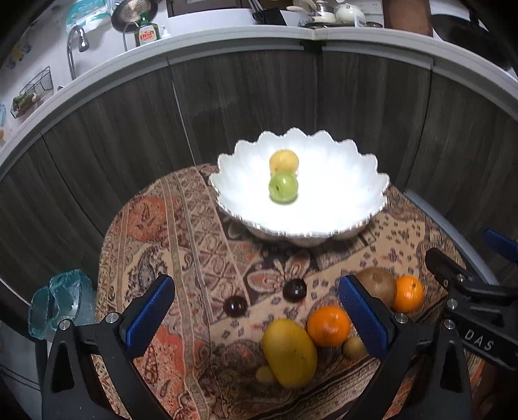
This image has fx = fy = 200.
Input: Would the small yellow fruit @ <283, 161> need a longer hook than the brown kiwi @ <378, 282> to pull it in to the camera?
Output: Yes.
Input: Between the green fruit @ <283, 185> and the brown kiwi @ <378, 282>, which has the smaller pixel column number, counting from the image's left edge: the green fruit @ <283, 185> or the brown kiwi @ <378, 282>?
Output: The green fruit.
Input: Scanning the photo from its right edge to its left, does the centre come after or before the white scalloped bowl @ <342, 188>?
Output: After.
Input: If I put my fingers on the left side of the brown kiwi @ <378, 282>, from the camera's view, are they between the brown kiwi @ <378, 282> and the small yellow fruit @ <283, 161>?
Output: Yes.
